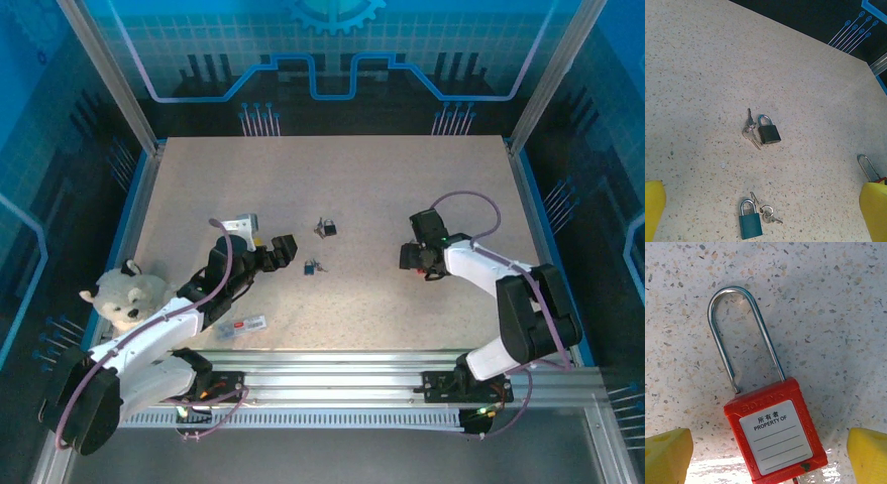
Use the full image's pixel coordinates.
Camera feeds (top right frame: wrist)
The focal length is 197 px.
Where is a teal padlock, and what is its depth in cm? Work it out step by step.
Position in the image: (750, 222)
Edges: (739, 219), (759, 216)
Apparent size = √((759 − 739)² + (219 − 216)²) = 20 px
Physical size ≈ 2.5 cm
Distance from the camera = focal length × physical size ÷ apparent size = 197 × 2.5 ÷ 20 = 24.6 cm
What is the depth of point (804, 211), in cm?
28.1
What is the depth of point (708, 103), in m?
0.294
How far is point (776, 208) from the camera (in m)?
0.262
